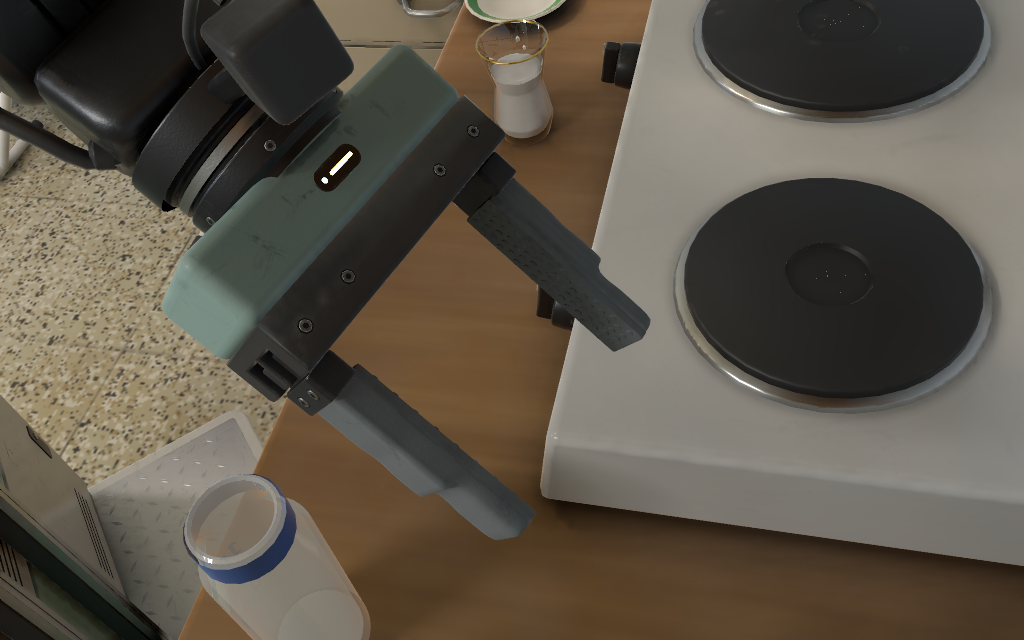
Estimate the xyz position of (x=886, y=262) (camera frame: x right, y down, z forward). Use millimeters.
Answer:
(196, -30, 496)

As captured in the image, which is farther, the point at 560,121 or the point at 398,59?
the point at 560,121

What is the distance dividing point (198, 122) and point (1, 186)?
2287mm

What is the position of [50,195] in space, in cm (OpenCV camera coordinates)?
(-107.1, -28.9, 219.9)

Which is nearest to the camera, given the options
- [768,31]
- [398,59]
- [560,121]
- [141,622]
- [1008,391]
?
[398,59]

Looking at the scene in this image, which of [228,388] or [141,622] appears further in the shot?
[228,388]

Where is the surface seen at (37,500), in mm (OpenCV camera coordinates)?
(-573, 218, 1144)

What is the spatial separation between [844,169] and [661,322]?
0.512 ft

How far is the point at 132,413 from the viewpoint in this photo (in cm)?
175.2

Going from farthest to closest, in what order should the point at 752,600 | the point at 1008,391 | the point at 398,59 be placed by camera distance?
1. the point at 752,600
2. the point at 1008,391
3. the point at 398,59

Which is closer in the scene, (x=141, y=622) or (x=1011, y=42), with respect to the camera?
(x=1011, y=42)

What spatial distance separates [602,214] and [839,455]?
0.664 feet

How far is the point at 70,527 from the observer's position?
121.5cm

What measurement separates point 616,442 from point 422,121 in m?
0.213

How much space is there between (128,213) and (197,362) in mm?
513

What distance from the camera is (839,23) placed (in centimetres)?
63.3

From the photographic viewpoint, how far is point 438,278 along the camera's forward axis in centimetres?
65.0

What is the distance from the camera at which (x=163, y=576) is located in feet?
4.420

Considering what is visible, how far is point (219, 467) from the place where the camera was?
57.20 inches

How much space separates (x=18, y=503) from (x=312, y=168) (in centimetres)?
84.0

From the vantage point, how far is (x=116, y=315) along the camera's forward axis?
1920 millimetres

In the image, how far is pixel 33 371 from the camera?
1.854 m

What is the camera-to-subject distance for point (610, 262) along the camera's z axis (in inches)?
21.12
